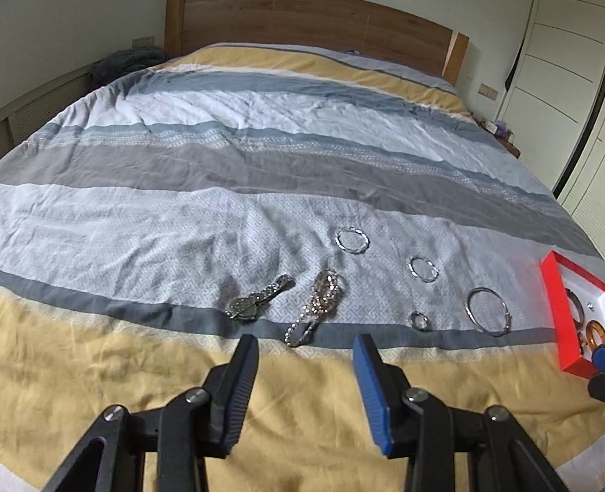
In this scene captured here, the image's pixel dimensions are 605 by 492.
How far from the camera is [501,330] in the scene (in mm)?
262

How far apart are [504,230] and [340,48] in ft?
4.979

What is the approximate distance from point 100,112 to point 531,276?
1054 mm

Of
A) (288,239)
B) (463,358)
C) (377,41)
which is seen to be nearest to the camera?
(463,358)

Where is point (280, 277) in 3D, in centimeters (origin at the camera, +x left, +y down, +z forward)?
(2.1, 3.0, 27.0)

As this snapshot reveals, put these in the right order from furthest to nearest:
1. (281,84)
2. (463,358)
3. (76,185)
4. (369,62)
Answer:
(369,62), (281,84), (76,185), (463,358)

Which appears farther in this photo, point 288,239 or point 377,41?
point 377,41

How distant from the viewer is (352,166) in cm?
47.0

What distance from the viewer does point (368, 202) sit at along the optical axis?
384 mm

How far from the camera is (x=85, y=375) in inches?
6.39

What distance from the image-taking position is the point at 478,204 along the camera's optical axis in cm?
45.9

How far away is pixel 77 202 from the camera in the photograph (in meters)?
0.308

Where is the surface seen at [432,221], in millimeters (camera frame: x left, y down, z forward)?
(-187, -37, 381)

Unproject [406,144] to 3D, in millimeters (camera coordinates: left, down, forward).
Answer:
(-246, -246, 623)

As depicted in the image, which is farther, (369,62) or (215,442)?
(369,62)

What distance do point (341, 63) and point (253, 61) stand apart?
42.2cm

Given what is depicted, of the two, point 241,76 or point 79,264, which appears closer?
point 79,264

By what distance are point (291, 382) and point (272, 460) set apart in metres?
0.063

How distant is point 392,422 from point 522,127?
2.199 metres

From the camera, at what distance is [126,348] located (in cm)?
19.0

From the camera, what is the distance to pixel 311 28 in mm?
1308

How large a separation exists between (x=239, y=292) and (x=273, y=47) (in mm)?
1369

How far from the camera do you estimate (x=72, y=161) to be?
38.7 cm
